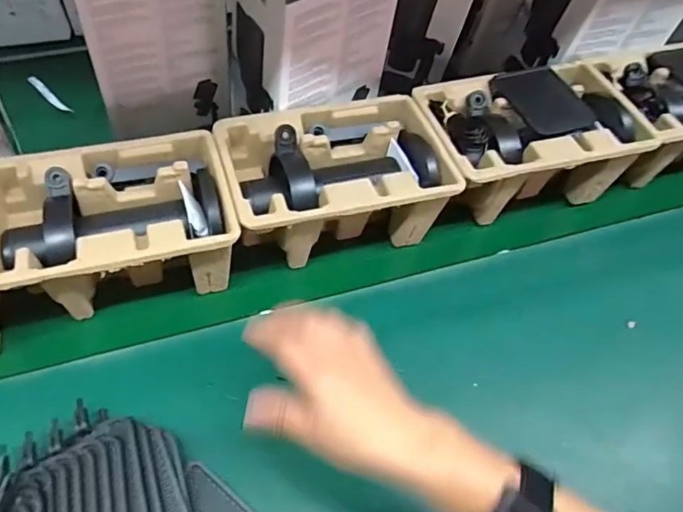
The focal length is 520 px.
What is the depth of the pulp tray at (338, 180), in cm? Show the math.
Edges: (232, 198), (452, 152)
Real span ~ 24.5 cm
Apparent span = sqrt((452 - 232)**2 + (198 - 152)**2) = 225 px
Depth = focal length * real span / apparent span = 520 * 24.5 / 225 = 56.6 cm
